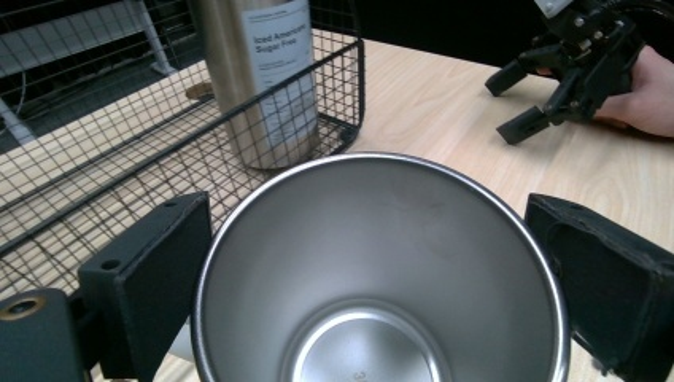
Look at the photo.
Prompt: If I'm looking through this camera, how far away is the white label at pixel (278, 64), in centimeters?
Response: Approx. 25.2 cm.

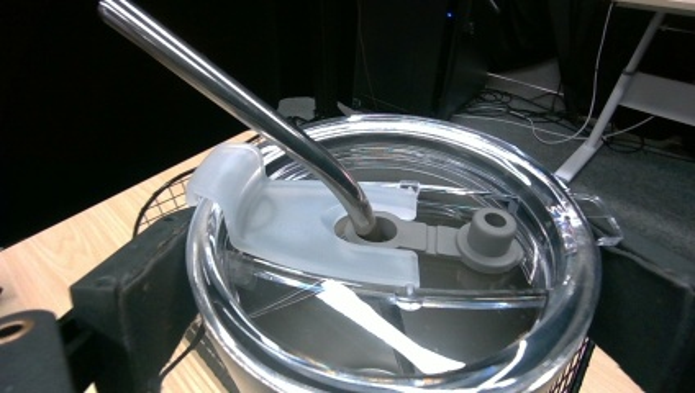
Prompt: If I'm looking through this camera, how far away is point (189, 313), in centimeters?
Response: Approx. 7.8 cm.

